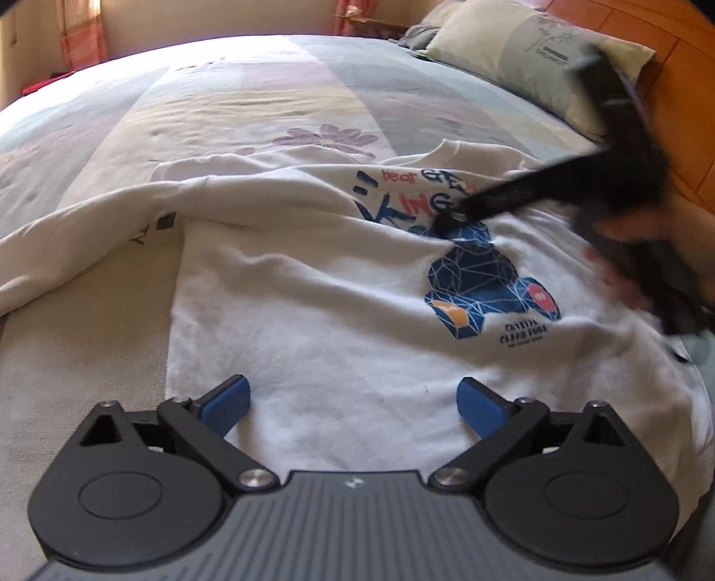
Question: What's the distance to pixel 256,42 from the camera position?
Answer: about 0.783 m

Question: Am I right that pixel 392,41 is closer to the camera than pixel 407,373, or not? Reply YES or NO.
Answer: NO

Question: Estimate, in the real 3D scene, the distance from pixel 227,411 to pixel 134,337.
Answer: about 0.081 m

Question: How far does pixel 407,373 sit from pixel 256,42?
Answer: about 1.100 m

Question: In terms of depth, which comes first from the camera: pixel 330,65 or pixel 410,312?
Answer: pixel 410,312

Question: what is distance of pixel 227,411 to the camera
Answer: about 0.118 m

Question: 0.29 m: is pixel 134,337 farther than that from the camera? Reply YES or NO.
Answer: NO

